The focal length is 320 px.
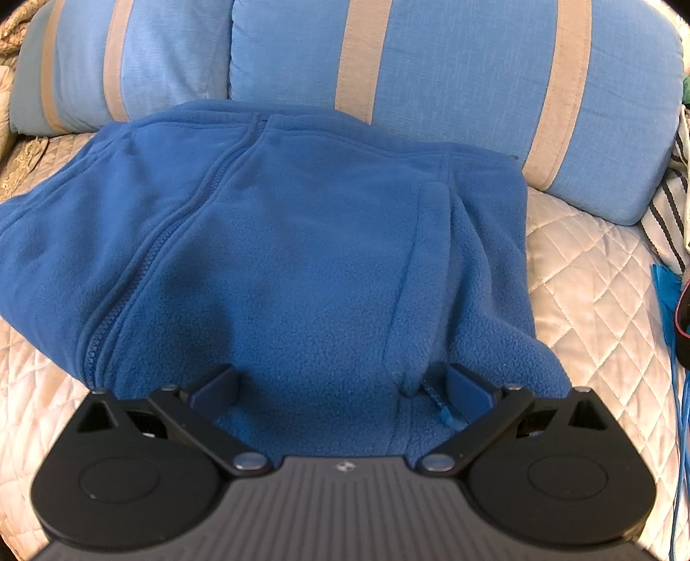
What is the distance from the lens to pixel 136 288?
0.519 ft

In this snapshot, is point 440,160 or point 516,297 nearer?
point 516,297

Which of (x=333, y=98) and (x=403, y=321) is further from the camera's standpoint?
(x=333, y=98)

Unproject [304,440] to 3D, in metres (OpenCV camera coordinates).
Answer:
(-0.015, 0.062, 0.116)

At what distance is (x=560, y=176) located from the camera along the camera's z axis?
0.951ft

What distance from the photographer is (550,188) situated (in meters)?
0.31

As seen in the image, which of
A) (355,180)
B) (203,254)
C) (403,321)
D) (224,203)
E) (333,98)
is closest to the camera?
(403,321)

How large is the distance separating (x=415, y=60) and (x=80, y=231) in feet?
1.13

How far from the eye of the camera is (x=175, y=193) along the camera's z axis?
0.22m

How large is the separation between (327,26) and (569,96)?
0.27m

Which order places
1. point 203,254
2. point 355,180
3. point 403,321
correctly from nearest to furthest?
point 403,321
point 203,254
point 355,180

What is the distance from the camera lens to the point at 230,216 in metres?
0.21

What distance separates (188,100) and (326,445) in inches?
16.81

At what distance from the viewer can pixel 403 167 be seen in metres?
0.26

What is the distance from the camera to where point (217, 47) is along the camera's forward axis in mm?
298

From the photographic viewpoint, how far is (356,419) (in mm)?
128

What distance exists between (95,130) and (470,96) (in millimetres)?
591

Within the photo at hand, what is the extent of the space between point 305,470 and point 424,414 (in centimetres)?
9.0

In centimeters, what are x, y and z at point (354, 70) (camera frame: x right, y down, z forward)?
(1.4, -22.8, 27.9)

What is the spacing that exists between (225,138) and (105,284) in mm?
192

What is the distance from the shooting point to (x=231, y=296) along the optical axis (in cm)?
16.9

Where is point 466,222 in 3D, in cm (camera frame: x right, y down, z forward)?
(8.9, -4.6, 21.0)

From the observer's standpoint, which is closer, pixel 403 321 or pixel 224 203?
pixel 403 321
